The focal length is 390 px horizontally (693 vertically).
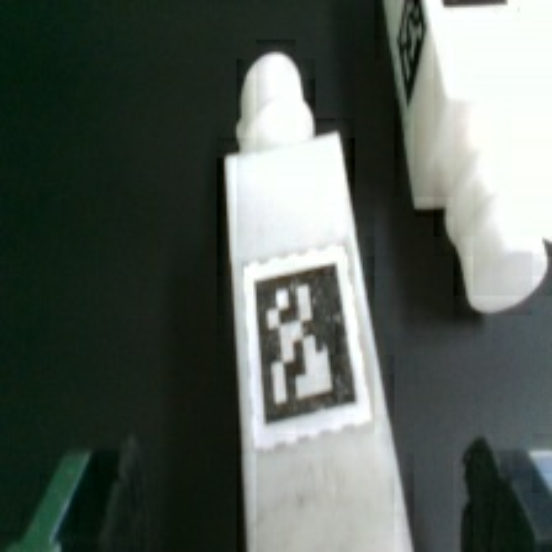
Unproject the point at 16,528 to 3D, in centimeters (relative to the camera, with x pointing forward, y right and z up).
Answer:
(10.2, -7.0, -3.8)

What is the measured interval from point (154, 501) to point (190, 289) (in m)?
0.037

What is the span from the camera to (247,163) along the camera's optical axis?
0.325 ft

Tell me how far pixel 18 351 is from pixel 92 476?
0.206 ft

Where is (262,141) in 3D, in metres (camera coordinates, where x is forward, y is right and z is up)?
(0.109, -0.005, 0.020)

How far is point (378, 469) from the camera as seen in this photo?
3.00 inches

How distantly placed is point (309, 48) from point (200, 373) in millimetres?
85

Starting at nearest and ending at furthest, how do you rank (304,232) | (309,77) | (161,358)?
(304,232), (161,358), (309,77)

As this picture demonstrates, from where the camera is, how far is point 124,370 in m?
0.115

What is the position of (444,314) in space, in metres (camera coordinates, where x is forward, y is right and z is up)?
(0.119, 0.050, -0.007)

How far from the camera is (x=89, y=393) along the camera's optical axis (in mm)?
113

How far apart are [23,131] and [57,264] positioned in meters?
0.039

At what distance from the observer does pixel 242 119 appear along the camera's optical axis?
0.119m

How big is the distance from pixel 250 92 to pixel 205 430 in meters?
0.057

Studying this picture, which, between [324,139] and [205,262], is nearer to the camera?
[324,139]

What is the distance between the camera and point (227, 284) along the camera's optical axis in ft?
0.405

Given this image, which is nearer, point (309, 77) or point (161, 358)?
point (161, 358)

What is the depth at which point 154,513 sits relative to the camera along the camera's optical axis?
0.103 metres

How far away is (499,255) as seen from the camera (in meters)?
0.101

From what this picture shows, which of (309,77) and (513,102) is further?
(309,77)

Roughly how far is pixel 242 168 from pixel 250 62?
0.062 metres

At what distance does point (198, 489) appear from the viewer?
105 mm

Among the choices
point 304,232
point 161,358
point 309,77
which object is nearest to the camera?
point 304,232
